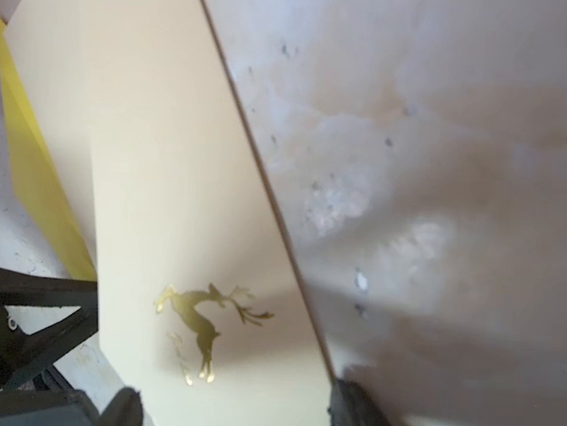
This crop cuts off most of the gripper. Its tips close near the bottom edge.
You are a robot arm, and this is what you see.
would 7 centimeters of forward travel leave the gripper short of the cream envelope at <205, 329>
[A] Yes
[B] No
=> B
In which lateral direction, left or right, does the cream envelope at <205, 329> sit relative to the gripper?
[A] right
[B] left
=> B
